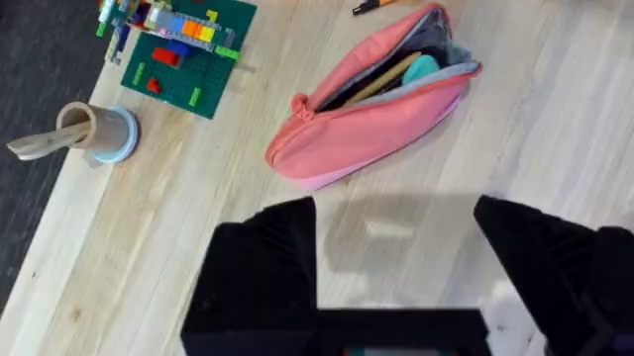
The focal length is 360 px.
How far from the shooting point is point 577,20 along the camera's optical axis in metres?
0.373

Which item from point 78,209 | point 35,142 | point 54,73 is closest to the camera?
point 35,142

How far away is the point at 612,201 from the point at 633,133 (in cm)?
6.9

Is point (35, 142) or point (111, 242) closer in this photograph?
point (35, 142)

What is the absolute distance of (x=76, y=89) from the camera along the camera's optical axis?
1.693m

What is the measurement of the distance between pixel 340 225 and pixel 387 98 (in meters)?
0.156

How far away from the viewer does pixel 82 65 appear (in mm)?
1687

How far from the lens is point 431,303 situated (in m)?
0.382

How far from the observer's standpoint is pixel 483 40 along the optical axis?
0.395m

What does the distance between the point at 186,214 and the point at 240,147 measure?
112mm

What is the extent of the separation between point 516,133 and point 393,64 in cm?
14.7

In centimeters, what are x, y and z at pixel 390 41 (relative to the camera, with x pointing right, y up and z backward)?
(7.3, 13.4, -34.4)

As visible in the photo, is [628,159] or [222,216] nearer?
[628,159]

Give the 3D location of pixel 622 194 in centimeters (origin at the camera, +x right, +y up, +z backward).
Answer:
(29.7, -1.2, -34.7)

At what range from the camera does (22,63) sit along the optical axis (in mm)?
1794

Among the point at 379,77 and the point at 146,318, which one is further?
the point at 146,318

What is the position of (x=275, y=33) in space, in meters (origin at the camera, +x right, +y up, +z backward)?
(-0.049, 0.190, -0.461)

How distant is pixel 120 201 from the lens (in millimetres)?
498

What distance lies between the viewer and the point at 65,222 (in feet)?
1.703

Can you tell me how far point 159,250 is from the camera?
1.557 feet

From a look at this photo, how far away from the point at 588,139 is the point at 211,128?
16.70 inches

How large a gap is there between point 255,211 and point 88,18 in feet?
5.836

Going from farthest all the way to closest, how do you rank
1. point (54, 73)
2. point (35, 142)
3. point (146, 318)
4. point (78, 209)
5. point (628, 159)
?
point (54, 73) > point (78, 209) > point (146, 318) > point (35, 142) > point (628, 159)
